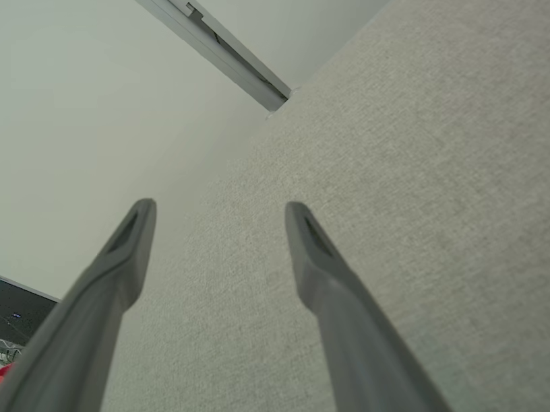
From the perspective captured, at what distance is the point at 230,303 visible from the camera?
0.834ft

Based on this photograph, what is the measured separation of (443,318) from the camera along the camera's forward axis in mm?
152

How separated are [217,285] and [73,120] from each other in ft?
1.971

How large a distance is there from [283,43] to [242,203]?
0.429m

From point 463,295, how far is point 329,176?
12.0 centimetres

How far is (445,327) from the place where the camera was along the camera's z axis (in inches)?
5.89

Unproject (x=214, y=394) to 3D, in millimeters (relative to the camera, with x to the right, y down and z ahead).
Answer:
(-40, 126, 219)

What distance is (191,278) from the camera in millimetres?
317

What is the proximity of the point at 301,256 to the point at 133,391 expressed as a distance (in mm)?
291

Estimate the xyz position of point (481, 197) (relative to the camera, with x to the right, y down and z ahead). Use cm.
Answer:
(9.4, -0.4, 16.5)

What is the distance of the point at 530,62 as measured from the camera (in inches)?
7.15

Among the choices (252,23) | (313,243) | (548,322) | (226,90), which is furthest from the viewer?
(226,90)

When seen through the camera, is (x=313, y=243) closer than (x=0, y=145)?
Yes

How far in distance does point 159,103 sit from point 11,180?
0.446m

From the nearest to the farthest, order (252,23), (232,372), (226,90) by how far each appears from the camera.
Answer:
1. (232,372)
2. (252,23)
3. (226,90)

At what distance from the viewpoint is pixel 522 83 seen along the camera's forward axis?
17.9cm

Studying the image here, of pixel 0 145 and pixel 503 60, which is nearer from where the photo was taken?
pixel 503 60

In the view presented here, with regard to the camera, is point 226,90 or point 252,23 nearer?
point 252,23

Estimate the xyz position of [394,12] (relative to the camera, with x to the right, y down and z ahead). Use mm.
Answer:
(110, -180, 314)

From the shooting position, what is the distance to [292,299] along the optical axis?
213 millimetres

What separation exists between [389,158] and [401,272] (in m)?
0.076

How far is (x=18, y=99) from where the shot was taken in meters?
0.613

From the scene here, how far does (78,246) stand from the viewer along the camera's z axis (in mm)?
895
